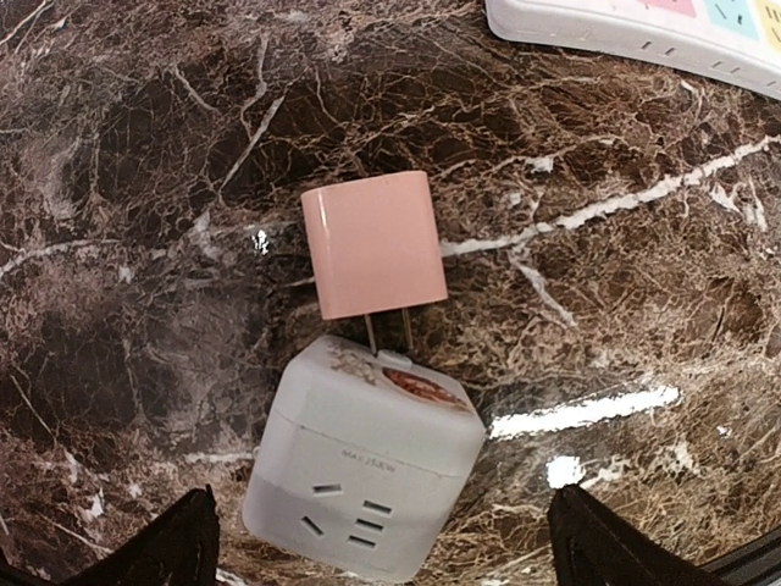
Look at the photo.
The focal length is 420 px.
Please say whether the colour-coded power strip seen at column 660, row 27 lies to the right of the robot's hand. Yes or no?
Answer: Yes.
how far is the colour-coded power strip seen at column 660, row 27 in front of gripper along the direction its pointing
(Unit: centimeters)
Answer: 8.6
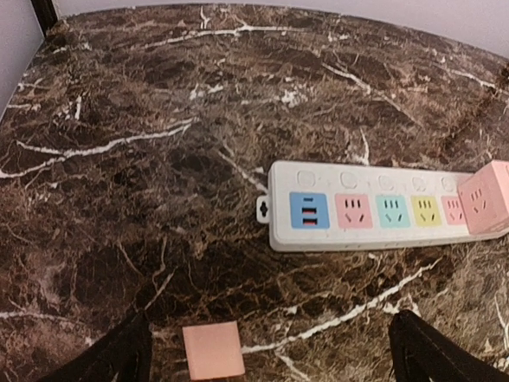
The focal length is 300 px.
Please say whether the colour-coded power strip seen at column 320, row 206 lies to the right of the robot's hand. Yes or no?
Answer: Yes.
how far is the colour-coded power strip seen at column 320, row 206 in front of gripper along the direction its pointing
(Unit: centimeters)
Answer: 16.0
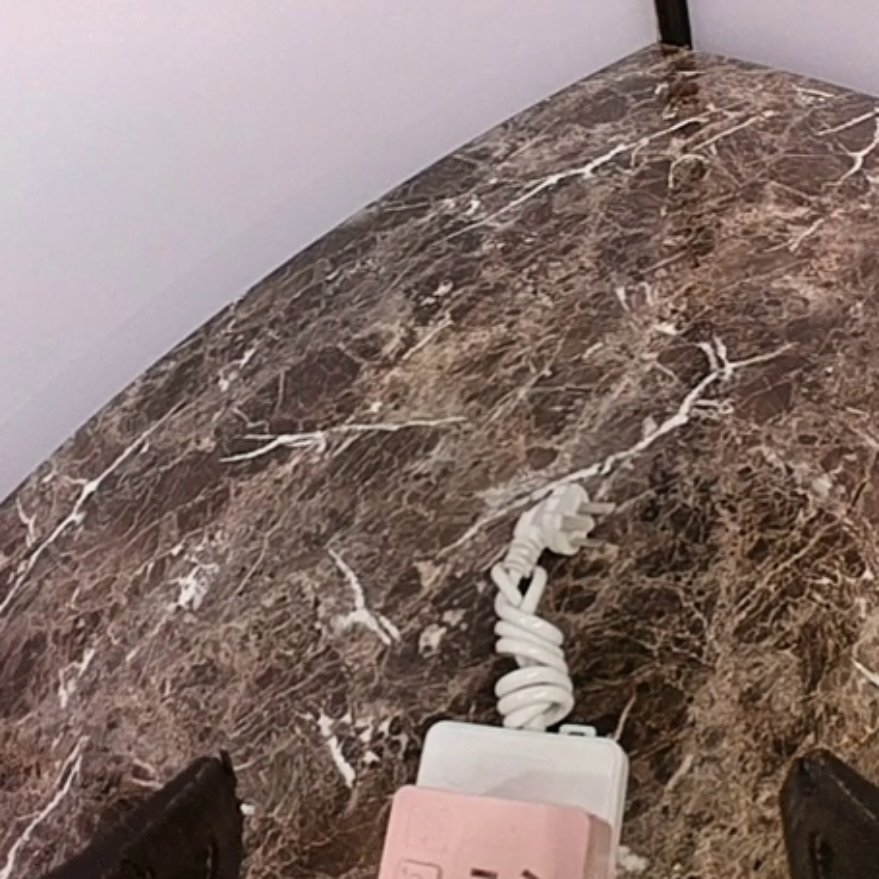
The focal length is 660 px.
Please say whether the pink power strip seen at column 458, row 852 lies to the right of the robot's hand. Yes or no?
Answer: No.
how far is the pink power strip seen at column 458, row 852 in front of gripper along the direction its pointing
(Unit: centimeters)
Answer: 4.0
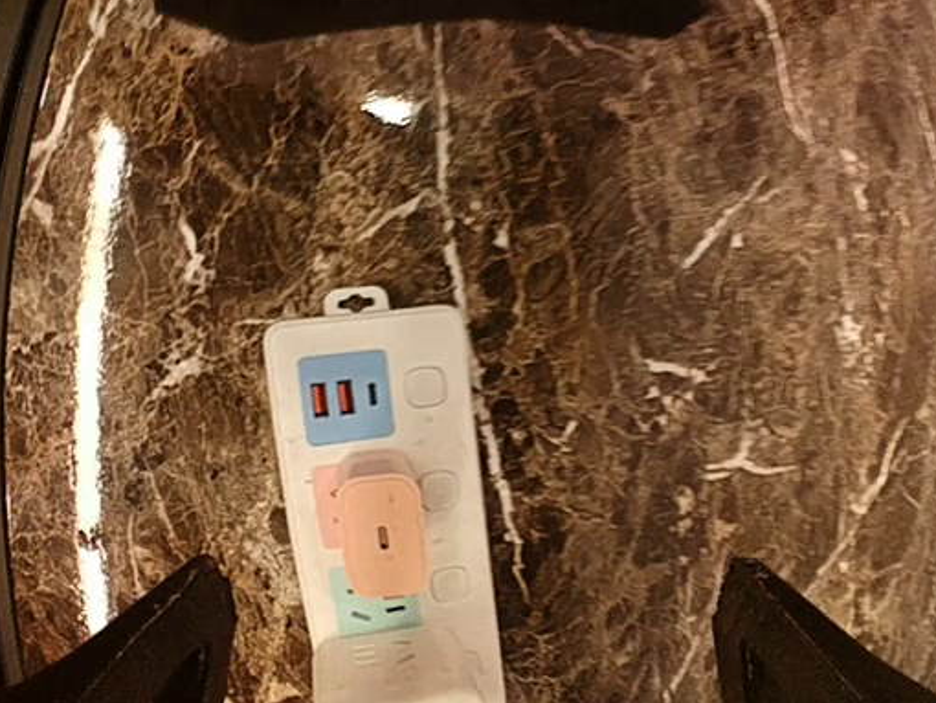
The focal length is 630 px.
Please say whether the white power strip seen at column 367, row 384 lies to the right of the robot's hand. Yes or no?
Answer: No.
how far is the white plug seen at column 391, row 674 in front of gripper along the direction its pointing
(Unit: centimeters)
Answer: 4.9
